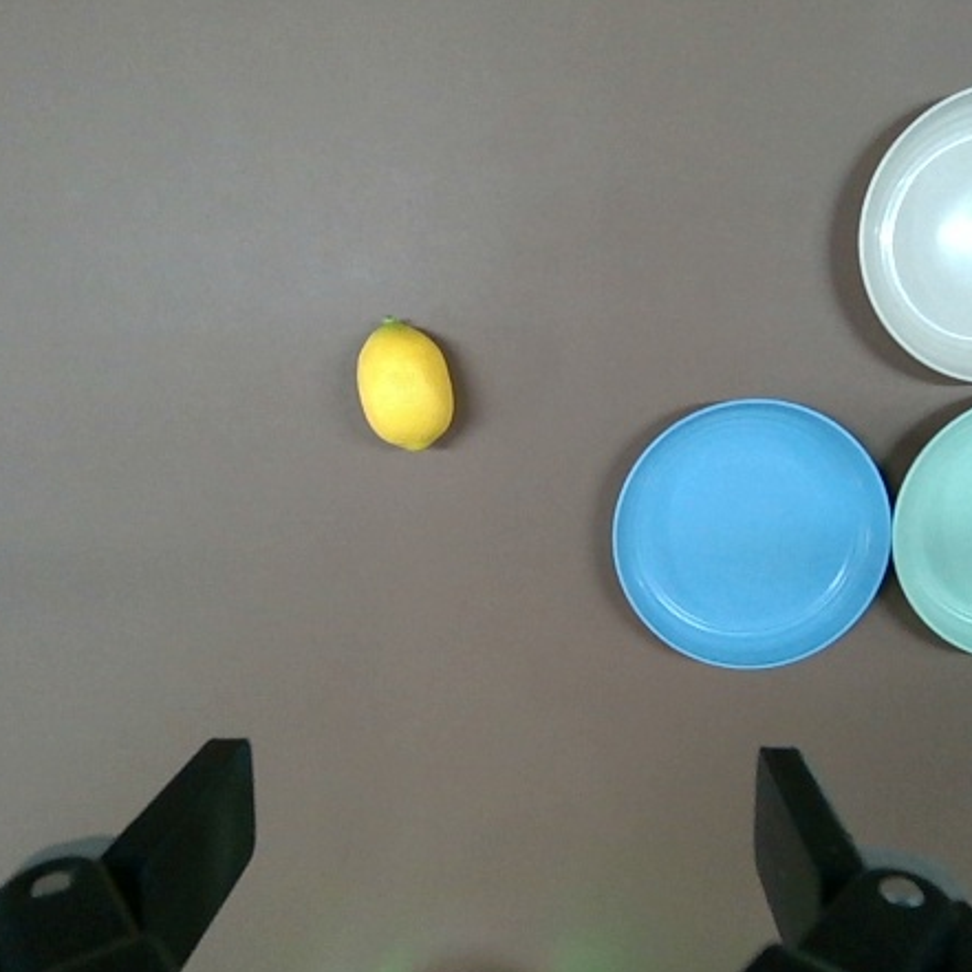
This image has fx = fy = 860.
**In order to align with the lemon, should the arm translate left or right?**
Left

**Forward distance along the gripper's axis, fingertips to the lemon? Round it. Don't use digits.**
Forty centimetres

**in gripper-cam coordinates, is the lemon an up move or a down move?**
Up

